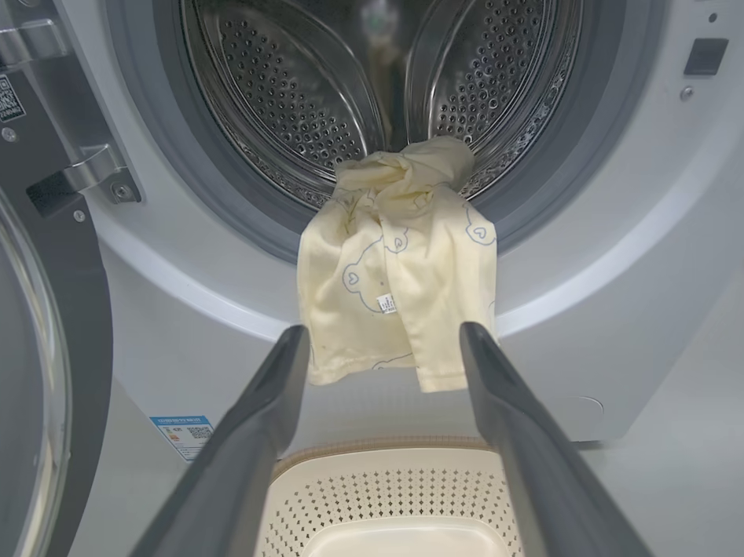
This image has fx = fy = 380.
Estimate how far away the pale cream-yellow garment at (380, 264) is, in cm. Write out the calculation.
Actual size ≈ 15.3 cm
Edges: (297, 264), (496, 264)
Size in pixels = 496 - 297 = 199 px
Depth = focal length · actual size / size in pixels = 380 · 15.3 / 199 = 29.2 cm
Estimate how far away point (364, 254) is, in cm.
28.9
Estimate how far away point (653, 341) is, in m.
0.353
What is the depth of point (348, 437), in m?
0.386
